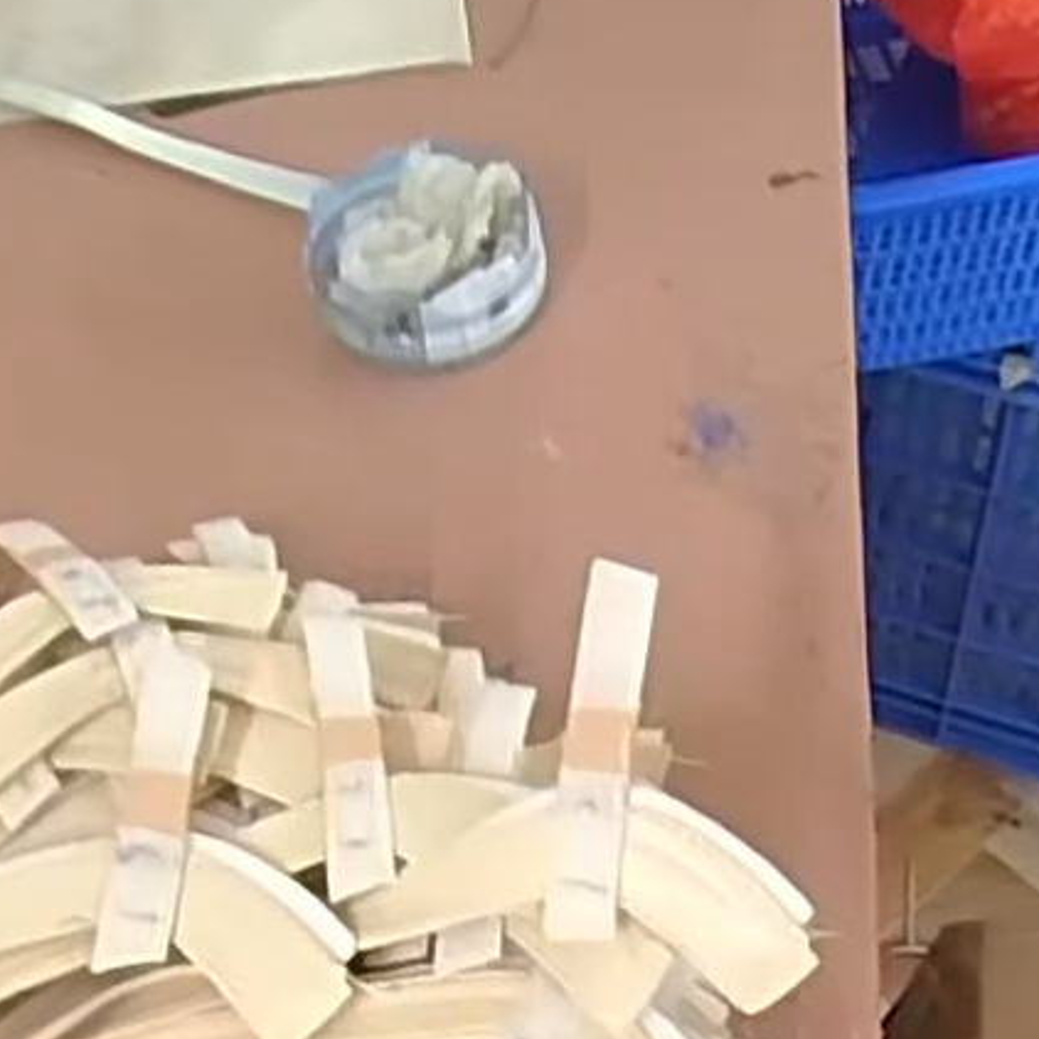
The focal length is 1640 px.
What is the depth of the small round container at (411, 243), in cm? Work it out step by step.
Edges: (304, 255), (548, 255)
True span ≈ 7.4 cm
Span in pixels = 548 - 304 = 244 px
Distance = focal length × true span / span in pixels = 1640 × 7.4 / 244 = 49.7 cm
